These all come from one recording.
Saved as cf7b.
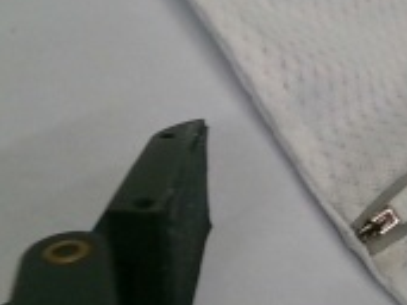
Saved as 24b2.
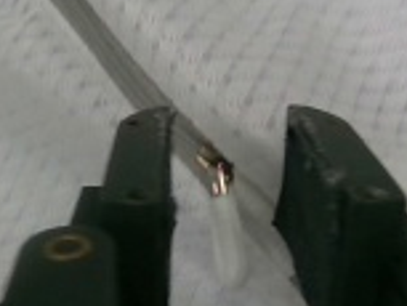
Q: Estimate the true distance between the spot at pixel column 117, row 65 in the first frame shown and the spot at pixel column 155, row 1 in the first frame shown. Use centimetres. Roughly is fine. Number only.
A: 3
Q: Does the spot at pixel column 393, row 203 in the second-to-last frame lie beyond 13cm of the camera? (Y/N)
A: Y
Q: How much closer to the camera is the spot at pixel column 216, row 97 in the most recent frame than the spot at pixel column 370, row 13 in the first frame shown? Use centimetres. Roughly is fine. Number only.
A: 7
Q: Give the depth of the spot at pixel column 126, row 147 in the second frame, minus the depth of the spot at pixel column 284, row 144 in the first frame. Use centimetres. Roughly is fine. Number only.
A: -8
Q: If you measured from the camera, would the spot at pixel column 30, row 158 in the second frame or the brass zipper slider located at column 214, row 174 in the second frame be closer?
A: brass zipper slider located at column 214, row 174 in the second frame
